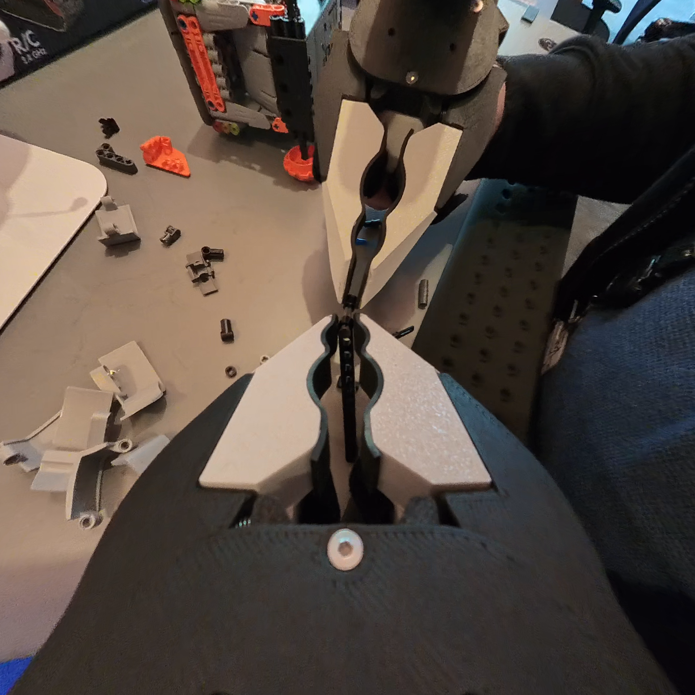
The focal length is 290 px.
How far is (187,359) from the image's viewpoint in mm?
207

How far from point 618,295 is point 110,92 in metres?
0.463

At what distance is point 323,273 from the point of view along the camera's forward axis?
0.248 meters

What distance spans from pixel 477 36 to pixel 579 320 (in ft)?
0.616

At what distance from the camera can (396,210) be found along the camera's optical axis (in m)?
0.152

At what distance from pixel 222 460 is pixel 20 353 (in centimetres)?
22.5

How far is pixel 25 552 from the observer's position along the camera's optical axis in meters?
0.160

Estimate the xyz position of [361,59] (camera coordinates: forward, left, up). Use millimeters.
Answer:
(143, -7, 141)

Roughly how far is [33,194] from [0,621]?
0.279 metres

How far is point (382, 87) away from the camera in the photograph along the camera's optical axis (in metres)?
0.147

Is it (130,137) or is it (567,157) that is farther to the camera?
(130,137)

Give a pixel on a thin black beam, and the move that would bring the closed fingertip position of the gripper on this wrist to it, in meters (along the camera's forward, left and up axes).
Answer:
(348, 391), offset (-0.003, 0.000, -0.038)

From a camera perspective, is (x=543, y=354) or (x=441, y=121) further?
(x=543, y=354)

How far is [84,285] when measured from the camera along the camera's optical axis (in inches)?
8.40

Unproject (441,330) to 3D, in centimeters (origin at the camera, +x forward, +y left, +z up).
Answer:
(22.5, -7.3, 1.3)

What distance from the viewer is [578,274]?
23.8 centimetres

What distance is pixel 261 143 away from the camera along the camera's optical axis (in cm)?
28.5

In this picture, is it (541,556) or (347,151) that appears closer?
(541,556)
